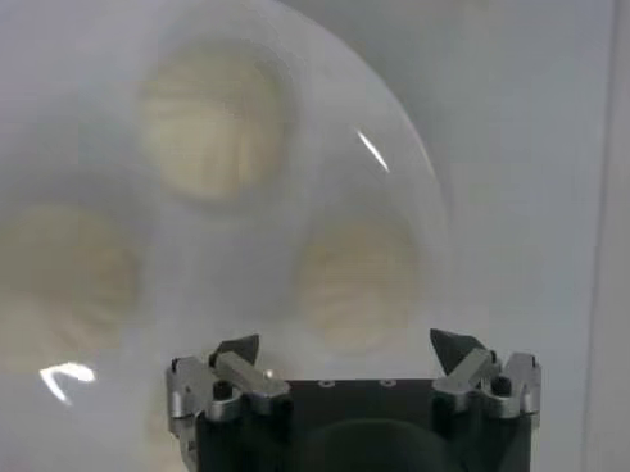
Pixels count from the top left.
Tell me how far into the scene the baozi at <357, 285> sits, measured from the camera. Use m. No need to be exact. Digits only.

0.28

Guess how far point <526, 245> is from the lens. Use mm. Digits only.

323

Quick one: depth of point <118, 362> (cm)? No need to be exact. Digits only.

24

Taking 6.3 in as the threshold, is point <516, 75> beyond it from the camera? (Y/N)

Y

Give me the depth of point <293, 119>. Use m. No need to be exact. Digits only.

0.26

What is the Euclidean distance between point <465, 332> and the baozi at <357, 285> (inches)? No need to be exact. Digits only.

4

